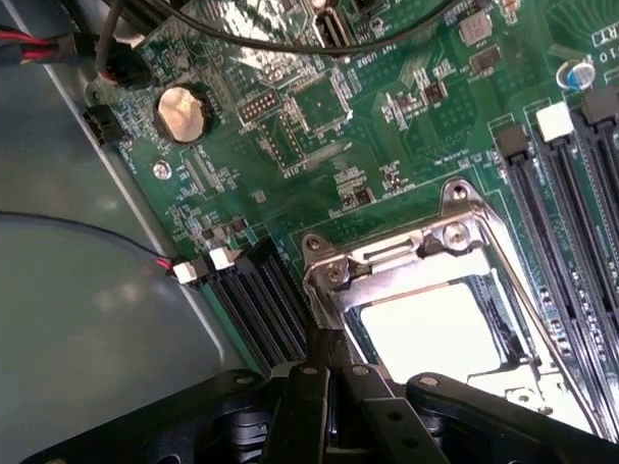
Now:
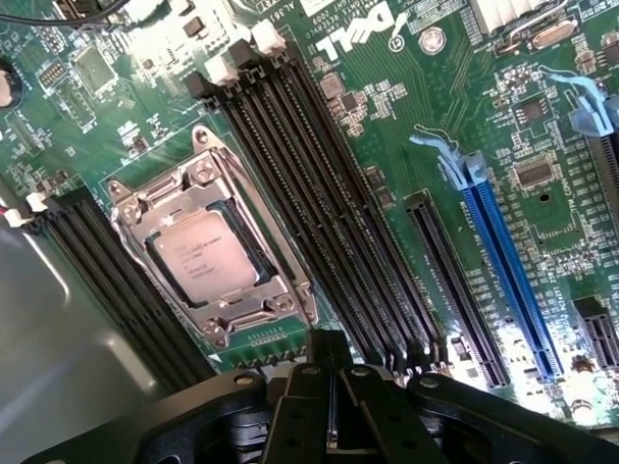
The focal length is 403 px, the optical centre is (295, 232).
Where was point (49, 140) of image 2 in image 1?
[233, 182]
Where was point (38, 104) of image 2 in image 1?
[228, 140]
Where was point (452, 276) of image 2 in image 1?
out of view
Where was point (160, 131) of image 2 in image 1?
[396, 182]
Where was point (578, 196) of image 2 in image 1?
out of view
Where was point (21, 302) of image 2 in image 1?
[184, 371]
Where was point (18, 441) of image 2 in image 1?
out of view
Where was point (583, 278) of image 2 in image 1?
out of view
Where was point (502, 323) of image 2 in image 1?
out of view
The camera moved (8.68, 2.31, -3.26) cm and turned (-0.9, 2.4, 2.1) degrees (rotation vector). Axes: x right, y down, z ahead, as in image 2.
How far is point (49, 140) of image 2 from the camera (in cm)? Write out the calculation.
Match in image 1: (233, 182)
Lens distortion: small
Corrected for the turn = (233, 182) rotated by (0.9, -2.4, -2.1) degrees = (214, 178)
Shift in x = 214 - 49 = 165 px
Pixels from centre = 214 - 295 = -81 px
Depth = (focal length * move right - pixels from centre * move ahead) / shift = (403 * 8.68 - (-81) * (-3.26)) / 165 = (3498.04 - 264.06) / 165 = 3233.98 / 165 = 19.6 cm
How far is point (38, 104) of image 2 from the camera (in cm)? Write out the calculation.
Match in image 1: (228, 140)
Lens distortion: small
Corrected for the turn = (228, 140) rotated by (0.9, -2.4, -2.1) degrees = (207, 135)
Shift in x = 207 - 38 = 169 px
Pixels from centre = 207 - 295 = -88 px
Depth = (focal length * move right - pixels from centre * move ahead) / shift = (403 * 8.68 - (-88) * (-3.26)) / 169 = (3498.04 - 286.88) / 169 = 3211.16 / 169 = 19.0 cm
